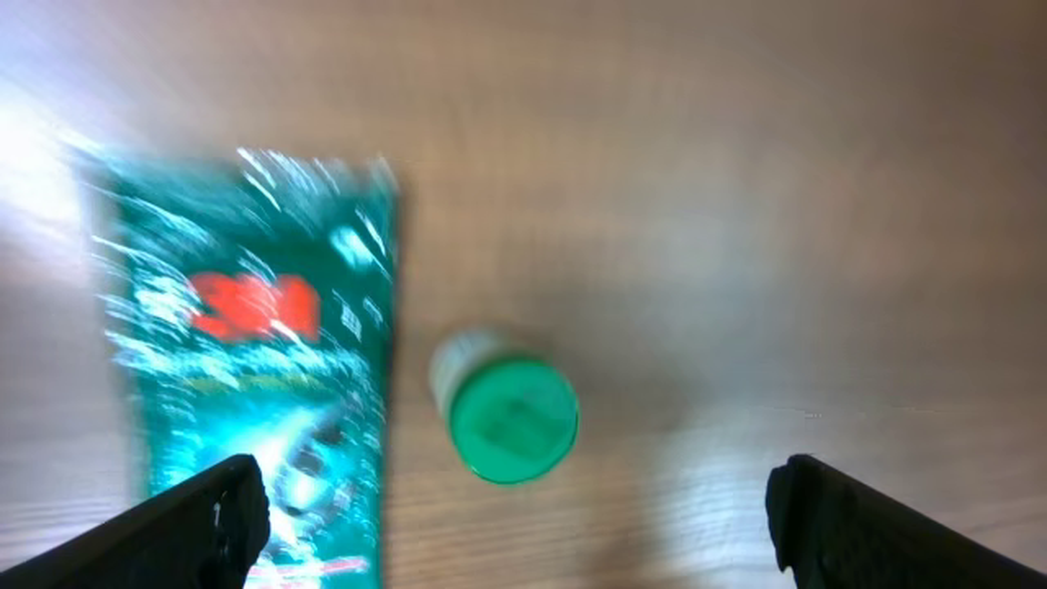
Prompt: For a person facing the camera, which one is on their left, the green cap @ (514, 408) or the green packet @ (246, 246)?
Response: the green cap

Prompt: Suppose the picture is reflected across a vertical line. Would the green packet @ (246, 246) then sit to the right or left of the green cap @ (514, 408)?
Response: right

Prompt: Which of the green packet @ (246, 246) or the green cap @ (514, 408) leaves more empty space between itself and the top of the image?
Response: the green cap

